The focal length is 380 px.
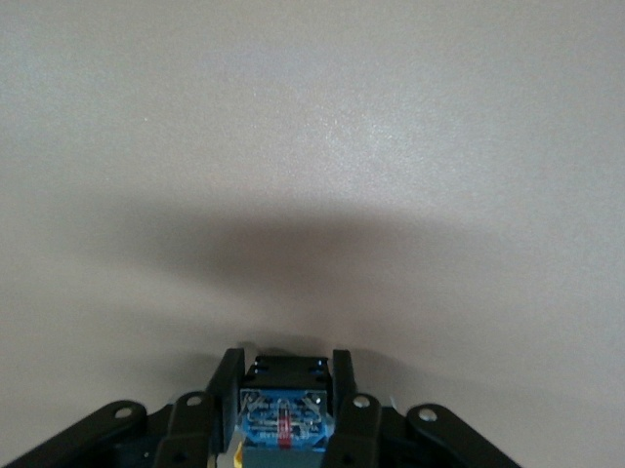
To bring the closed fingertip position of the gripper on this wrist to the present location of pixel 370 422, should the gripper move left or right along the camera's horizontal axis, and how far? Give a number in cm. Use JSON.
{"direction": "right", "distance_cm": 2.7}

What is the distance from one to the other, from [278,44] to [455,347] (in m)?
0.146

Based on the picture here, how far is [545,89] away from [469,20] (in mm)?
40

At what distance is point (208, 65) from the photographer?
0.504 feet

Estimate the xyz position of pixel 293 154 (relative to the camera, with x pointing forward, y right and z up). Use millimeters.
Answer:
(155, -9, 33)

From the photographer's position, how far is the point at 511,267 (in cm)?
15.5

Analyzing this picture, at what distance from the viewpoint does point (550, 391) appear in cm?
16.0

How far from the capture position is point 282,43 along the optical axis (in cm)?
15.1

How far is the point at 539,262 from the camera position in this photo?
155 mm

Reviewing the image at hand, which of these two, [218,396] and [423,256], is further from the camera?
[423,256]

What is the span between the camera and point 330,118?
153 millimetres

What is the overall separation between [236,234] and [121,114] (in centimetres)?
7.0

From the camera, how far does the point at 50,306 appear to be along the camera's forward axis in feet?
0.551

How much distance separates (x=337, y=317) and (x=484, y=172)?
0.085 m

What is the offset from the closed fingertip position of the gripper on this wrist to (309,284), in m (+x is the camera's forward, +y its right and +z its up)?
(-0.003, 0.008, 0.039)

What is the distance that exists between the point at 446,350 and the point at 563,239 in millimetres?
66

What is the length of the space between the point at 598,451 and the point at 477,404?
0.055 meters

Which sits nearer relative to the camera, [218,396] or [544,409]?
[218,396]

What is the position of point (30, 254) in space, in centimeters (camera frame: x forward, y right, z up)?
(16.6, -12.6, -0.9)

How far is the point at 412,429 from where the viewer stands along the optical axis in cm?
10.6

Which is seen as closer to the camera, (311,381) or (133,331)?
(311,381)

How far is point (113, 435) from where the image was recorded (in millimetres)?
100

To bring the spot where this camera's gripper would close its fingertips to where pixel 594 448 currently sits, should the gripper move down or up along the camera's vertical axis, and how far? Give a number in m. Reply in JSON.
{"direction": "down", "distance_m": 0.032}

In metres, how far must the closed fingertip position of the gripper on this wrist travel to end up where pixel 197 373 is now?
0.042

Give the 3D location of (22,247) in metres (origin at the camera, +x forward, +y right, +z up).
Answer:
(0.166, -0.129, -0.005)
